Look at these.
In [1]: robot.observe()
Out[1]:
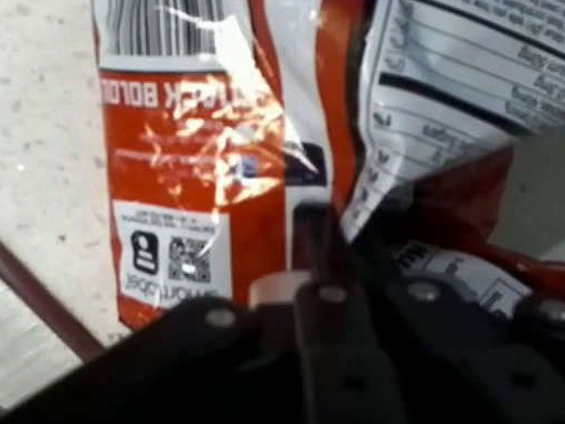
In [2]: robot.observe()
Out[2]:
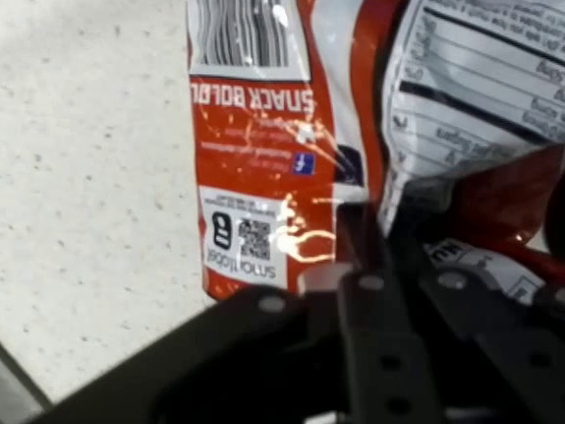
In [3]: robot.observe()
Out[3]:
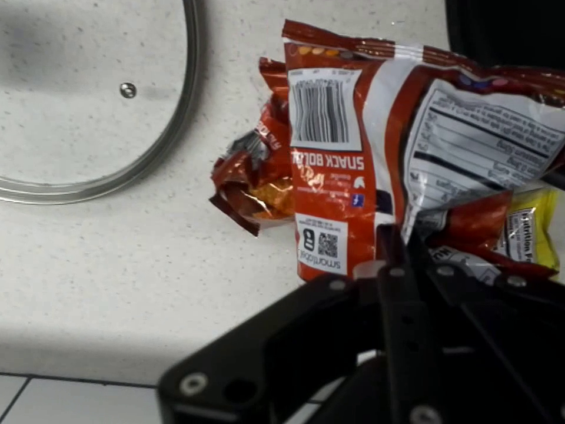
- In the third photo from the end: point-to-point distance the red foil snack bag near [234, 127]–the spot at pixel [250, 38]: 0.7 inches
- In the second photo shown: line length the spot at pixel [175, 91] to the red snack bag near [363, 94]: 5.5 inches
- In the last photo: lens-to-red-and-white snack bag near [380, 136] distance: 5.7 inches
